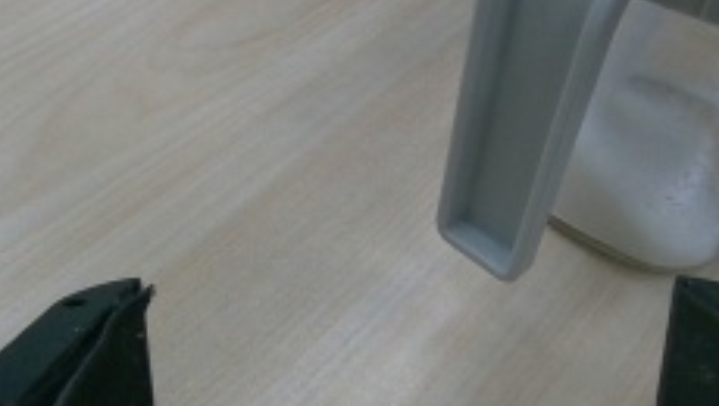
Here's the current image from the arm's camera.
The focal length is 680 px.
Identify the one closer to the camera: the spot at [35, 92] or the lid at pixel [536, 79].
The lid at pixel [536, 79] is closer.

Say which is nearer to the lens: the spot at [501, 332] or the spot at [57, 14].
The spot at [501, 332] is nearer.

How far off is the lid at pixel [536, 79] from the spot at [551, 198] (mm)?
It comes to 23 mm.

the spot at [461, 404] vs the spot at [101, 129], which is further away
Farther: the spot at [101, 129]

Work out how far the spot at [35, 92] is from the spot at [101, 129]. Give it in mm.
That's roughly 32 mm.

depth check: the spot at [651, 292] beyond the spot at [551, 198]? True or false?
True.

